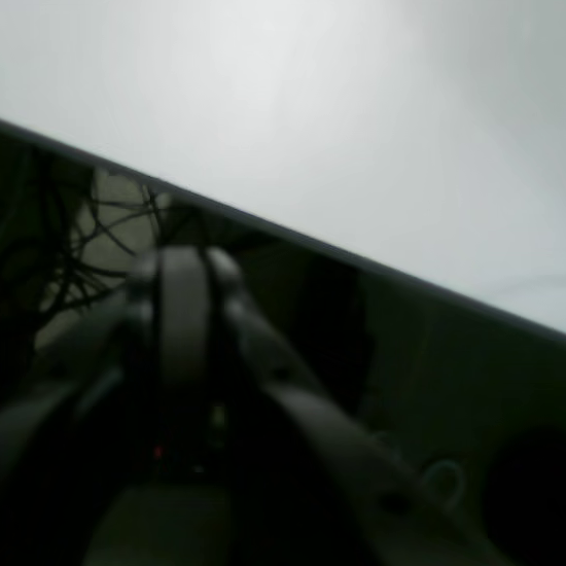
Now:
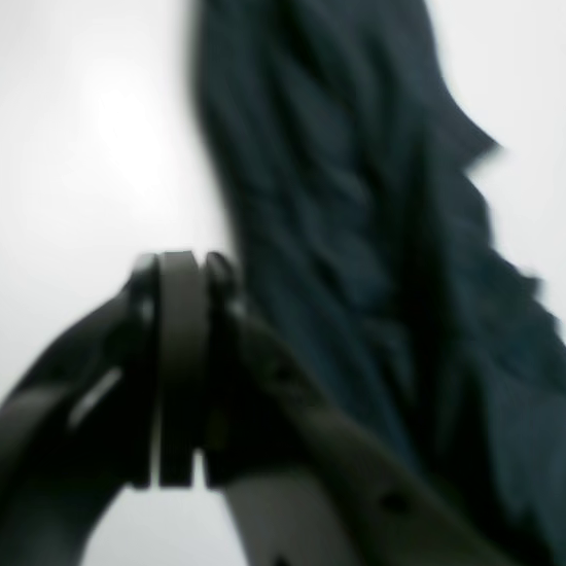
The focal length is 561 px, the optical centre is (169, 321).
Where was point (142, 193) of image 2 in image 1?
out of view
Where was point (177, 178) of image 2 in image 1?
out of view
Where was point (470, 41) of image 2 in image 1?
out of view
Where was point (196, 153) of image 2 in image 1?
out of view
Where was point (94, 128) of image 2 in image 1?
out of view
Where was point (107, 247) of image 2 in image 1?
out of view
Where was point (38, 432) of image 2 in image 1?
on the gripper
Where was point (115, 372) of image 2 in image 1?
on the gripper
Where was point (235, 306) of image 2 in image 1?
on the gripper
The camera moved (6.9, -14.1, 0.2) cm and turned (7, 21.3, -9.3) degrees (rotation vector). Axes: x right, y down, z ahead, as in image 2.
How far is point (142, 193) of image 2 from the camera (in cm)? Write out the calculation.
Match in image 1: out of view, so can't triangulate
Depth by eye ≈ 23.8 cm
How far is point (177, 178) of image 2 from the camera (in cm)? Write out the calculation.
Match in image 1: out of view, so can't triangulate
Depth by eye ≈ 24.8 cm
